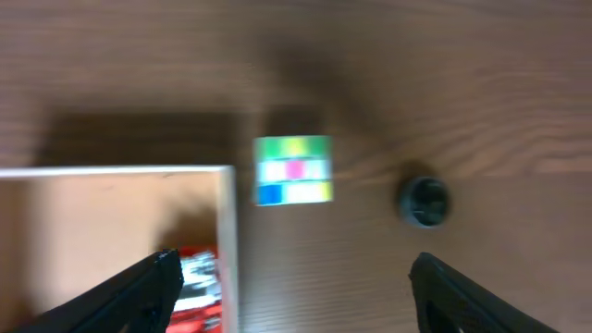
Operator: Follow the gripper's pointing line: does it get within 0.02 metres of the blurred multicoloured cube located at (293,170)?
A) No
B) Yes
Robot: A
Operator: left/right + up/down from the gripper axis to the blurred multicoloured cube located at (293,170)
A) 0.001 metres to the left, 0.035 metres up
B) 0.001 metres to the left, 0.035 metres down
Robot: B
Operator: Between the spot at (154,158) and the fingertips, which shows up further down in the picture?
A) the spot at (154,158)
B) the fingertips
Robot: B
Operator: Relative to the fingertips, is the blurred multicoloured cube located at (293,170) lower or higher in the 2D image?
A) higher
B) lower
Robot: A
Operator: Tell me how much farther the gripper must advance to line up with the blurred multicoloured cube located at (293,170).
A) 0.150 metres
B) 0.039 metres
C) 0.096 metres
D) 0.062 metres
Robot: A
